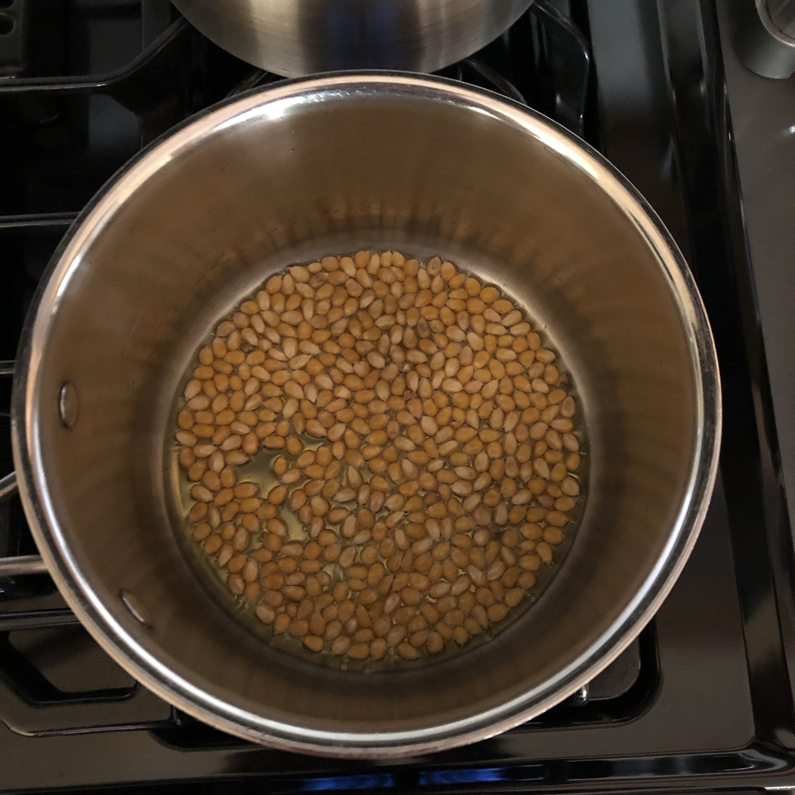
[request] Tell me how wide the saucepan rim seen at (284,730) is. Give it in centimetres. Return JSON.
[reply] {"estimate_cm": 18.4}
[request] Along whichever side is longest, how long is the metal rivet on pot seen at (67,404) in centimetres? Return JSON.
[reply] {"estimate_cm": 1.3}
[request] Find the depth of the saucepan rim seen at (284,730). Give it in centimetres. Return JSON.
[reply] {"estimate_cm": 28.4}
